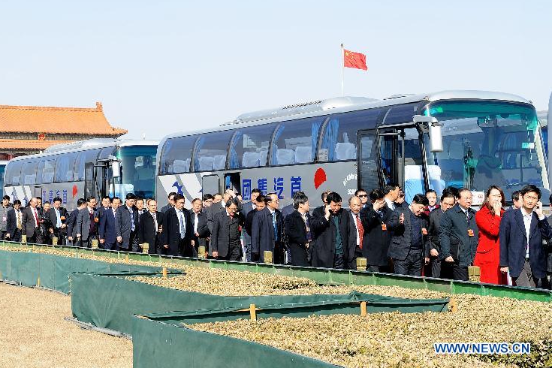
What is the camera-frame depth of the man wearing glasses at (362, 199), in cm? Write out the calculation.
Opposite edges: (358, 189), (366, 205)
True span across the view ≈ 27.2 cm
Span in pixels = √((366 - 358)² + (205 - 189)²) = 18 px
Focal length ≈ 970 px
Depth = focal length × true span / span in pixels = 970 × 27.2 / 18 = 1465.8 cm
